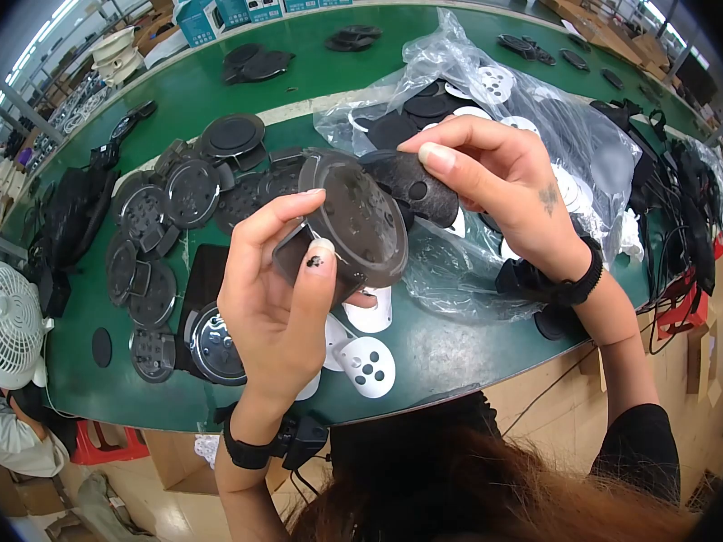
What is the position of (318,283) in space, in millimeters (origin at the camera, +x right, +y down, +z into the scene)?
(-19, 6, 124)

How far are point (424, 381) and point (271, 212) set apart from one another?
224 millimetres

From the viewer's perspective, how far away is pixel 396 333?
27.8 cm

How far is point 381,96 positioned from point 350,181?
277mm

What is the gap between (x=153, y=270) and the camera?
292 millimetres

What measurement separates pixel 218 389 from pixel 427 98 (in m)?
0.475

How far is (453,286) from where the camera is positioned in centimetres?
27.6

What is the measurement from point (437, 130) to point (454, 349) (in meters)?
0.214

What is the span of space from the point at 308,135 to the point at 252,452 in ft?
1.229

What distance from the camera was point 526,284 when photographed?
8.47 inches

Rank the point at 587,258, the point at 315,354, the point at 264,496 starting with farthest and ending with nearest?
1. the point at 264,496
2. the point at 587,258
3. the point at 315,354

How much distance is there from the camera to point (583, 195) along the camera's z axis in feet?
0.852

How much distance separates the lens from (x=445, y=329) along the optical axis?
0.900ft

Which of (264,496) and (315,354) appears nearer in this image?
(315,354)

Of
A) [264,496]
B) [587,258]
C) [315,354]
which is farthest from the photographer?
[264,496]

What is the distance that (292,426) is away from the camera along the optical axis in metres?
0.229

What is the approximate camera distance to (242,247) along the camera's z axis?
0.120 m

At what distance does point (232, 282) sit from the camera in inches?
4.85

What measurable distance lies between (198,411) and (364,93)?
485mm

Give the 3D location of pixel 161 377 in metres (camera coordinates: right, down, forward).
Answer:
(-0.250, 0.134, 0.263)

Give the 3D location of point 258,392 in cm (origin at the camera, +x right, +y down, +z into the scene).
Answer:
(-6.4, 7.6, 15.2)

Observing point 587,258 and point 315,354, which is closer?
point 315,354
